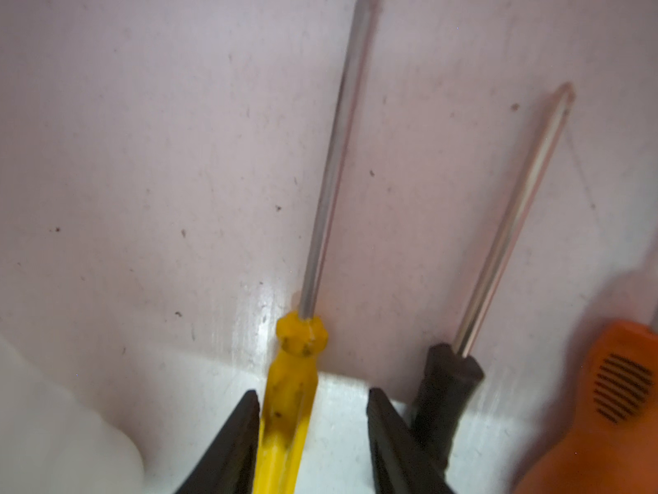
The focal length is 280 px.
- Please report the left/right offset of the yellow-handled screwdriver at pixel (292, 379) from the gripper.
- 0.9 centimetres to the left, more or less.
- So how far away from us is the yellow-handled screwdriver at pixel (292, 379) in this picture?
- Estimated at 8.8 centimetres.
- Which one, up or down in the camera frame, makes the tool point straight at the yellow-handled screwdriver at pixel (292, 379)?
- Up, in the camera frame.
